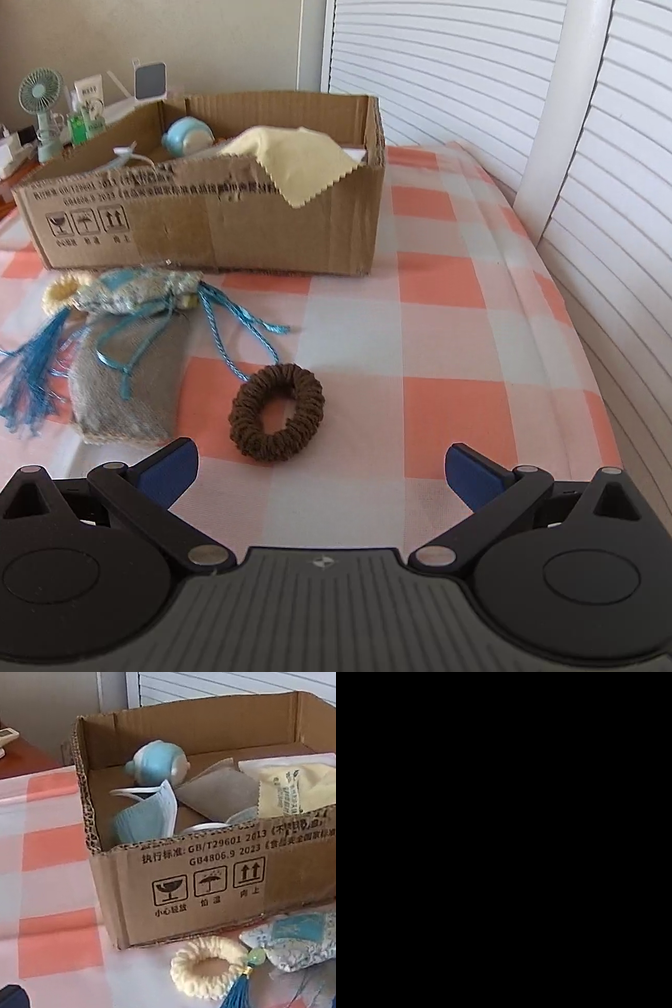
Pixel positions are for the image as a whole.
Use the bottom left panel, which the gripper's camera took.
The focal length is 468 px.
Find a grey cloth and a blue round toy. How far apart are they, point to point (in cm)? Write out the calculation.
Grey cloth: at (218, 795), depth ~ 36.6 cm
Blue round toy: at (155, 764), depth ~ 38.1 cm
Gap in the image plane ~ 5.8 cm
Depth gap = 38.1 - 36.6 = 1.5 cm
Distance = sqrt(gap in the image plane**2 + depth gap**2) = sqrt(5.8**2 + 1.5**2) = 6.0 cm
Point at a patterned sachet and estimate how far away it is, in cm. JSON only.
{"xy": [302, 941], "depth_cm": 24.9}
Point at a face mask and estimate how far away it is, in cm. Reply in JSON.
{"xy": [146, 817], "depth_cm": 31.8}
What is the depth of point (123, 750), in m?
0.458
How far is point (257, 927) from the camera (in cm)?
27.5
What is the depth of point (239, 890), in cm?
27.9
